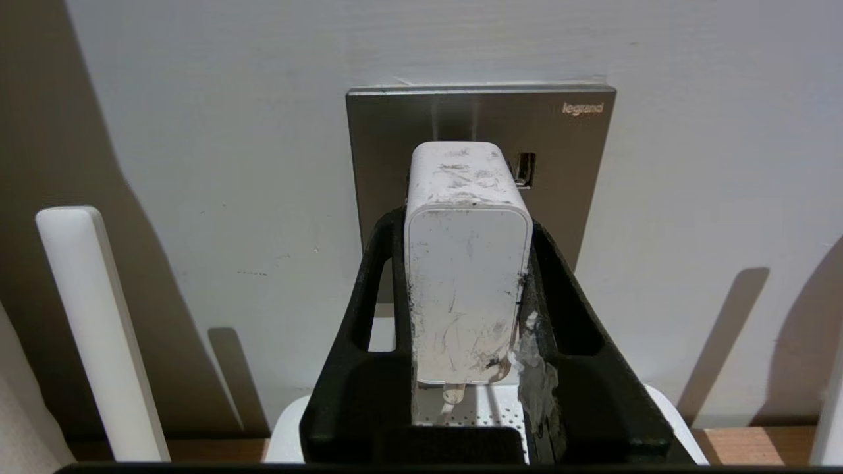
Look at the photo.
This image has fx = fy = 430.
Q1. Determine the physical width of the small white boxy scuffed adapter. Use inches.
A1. 1.3 inches

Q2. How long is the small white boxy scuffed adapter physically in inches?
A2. 2.9 inches

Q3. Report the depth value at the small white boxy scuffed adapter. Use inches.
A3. 4.3 inches

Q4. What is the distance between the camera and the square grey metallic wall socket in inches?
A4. 5.6 inches

